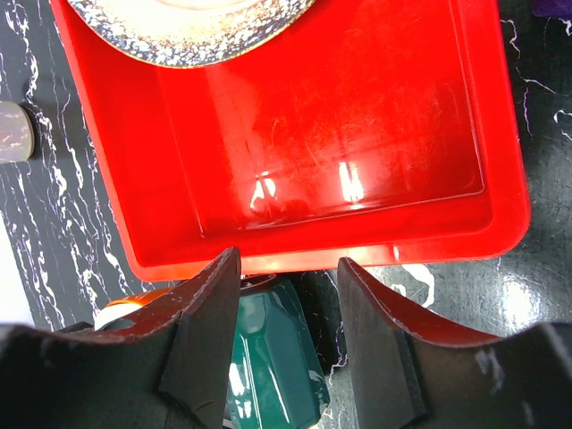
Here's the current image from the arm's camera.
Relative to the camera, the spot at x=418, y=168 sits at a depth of 23 centimetres.
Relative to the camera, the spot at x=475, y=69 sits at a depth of 14 centimetres.
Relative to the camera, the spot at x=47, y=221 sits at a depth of 53 centimetres.
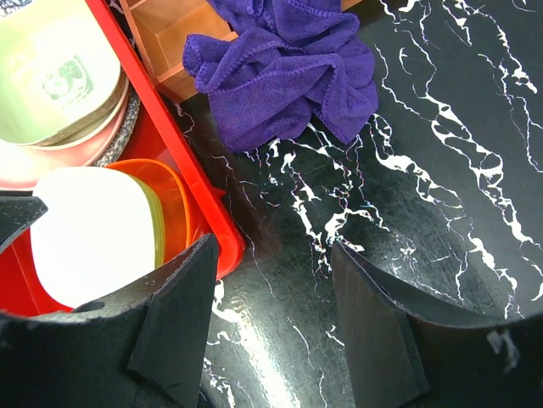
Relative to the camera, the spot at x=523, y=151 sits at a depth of 28 centimetres.
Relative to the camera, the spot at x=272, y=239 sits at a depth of 33 centimetres.
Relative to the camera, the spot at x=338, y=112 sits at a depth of 27 centimetres.
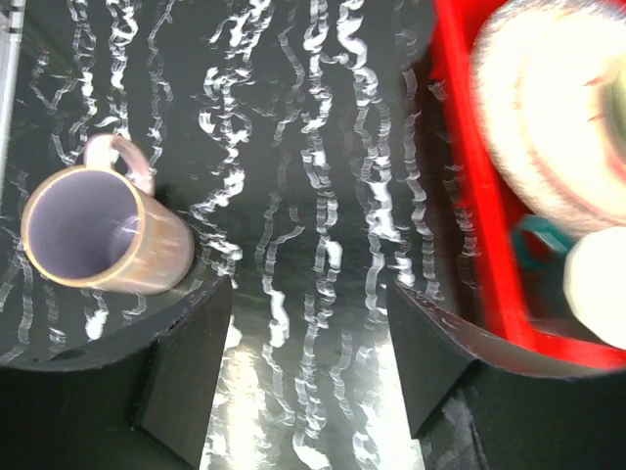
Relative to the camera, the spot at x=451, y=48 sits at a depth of 34 centimetres.
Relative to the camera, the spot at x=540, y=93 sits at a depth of 35 centimetres.
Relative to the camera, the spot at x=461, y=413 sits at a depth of 7 centimetres.
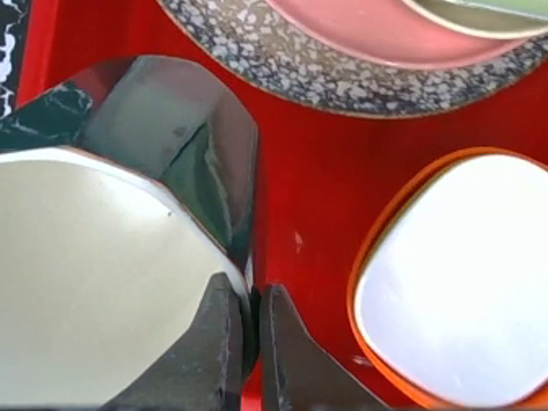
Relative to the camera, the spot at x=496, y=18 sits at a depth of 30 centimetres.
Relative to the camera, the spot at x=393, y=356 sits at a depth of 27 centimetres.
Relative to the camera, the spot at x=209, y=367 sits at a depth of 9 centimetres.
